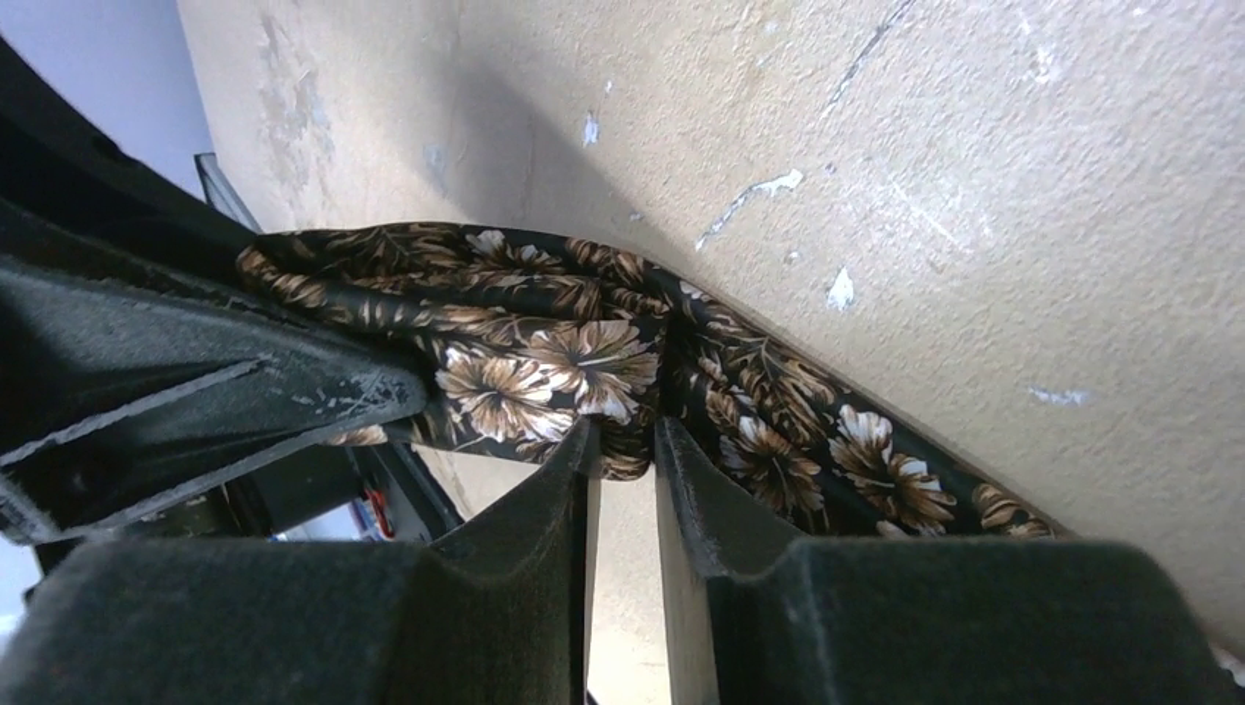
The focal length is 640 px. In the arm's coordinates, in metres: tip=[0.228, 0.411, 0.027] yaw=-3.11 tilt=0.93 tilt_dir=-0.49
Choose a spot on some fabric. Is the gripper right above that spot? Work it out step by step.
Fabric: at (555, 331)
Where the gripper would land: (674, 406)
Offset right in the picture ≈ -0.007 m
Offset up in the picture ≈ 0.027 m
Picture right, in the arm's axes = (cos(yaw), sin(yaw)) = (cos(-3.11), sin(-3.11)) = (-1.000, -0.032)
Picture up, in the arm's axes = (-sin(yaw), cos(yaw)) = (0.032, -1.000)
Move = offset right · picture right + offset up · picture up = -0.007 · (-1.000, -0.032) + 0.027 · (0.032, -1.000) = (0.008, -0.027) m
Goal = tip + move = (0.228, 0.411) + (0.008, -0.027) = (0.236, 0.384) m
Length of the move = √(0.008² + (-0.027)²) = 0.028 m
Lined up (within 0.02 m)? 0.028 ≥ 0.02, so no
